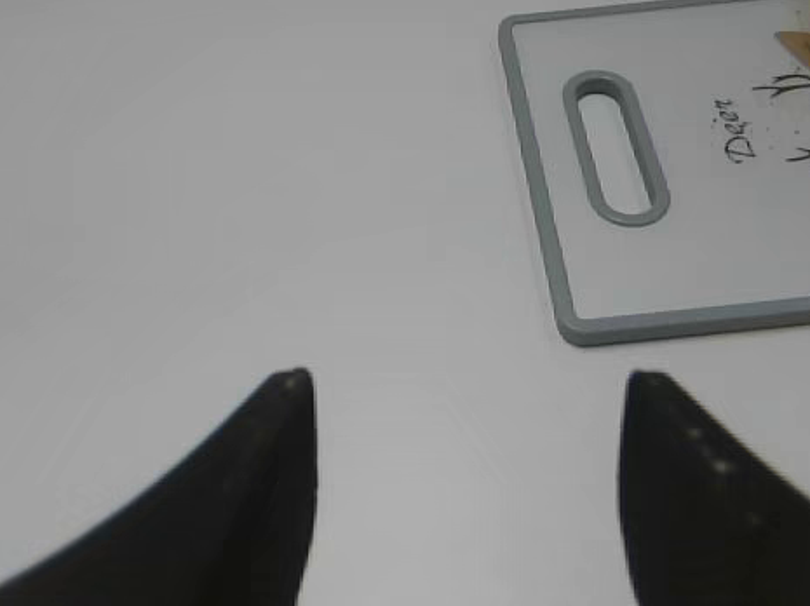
- the grey handle depth from viewpoint: 482 mm.
- estimated width of the grey handle: 40 mm.
